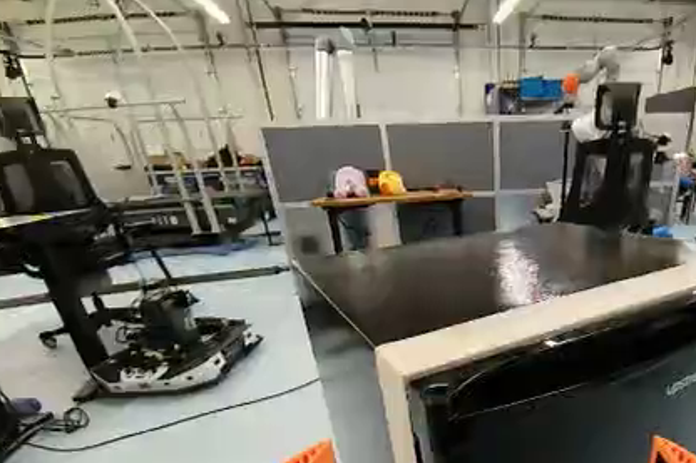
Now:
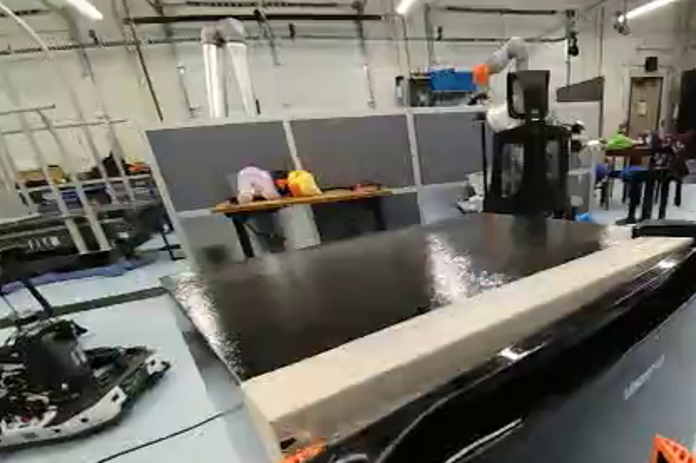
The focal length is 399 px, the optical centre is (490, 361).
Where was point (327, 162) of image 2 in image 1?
[414, 165]
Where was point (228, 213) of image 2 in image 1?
[324, 206]
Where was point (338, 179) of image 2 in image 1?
[422, 181]
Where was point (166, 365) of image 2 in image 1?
[259, 338]
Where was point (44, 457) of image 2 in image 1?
[154, 405]
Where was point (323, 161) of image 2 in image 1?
[411, 163]
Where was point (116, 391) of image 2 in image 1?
[218, 356]
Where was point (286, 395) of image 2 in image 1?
[408, 358]
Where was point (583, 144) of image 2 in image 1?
[668, 157]
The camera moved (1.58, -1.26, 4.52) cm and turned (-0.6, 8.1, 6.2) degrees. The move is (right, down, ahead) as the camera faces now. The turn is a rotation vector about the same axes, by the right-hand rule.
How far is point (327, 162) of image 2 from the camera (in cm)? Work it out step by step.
In image 1: (414, 165)
Lens distortion: small
Without the rotation = (414, 165) rotated by (0.6, -8.1, -6.2) degrees = (331, 164)
Parallax in x = 331 - 327 = 4 px, too small to triangulate
Depth ~ 255.1 cm
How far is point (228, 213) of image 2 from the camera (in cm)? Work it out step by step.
In image 1: (324, 206)
Lens distortion: small
Without the rotation = (324, 206) rotated by (0.6, -8.1, -6.2) degrees = (234, 213)
Parallax in x = 234 - 228 = 6 px, too small to triangulate
Depth ~ 211.3 cm
